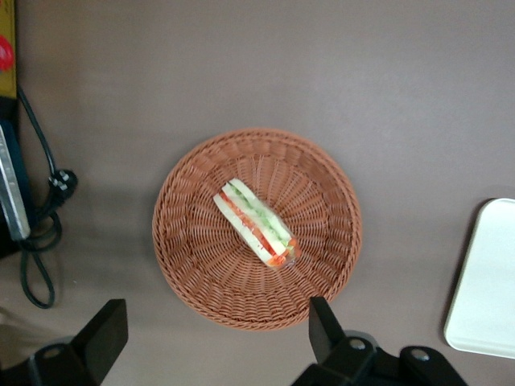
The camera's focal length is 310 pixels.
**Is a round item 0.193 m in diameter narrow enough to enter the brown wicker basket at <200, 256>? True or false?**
true

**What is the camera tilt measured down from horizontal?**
81 deg

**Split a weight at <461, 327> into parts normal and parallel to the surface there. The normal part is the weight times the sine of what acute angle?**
90 deg

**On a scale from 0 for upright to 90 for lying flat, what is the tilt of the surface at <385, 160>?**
90 deg

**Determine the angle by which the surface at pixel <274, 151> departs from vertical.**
38 deg

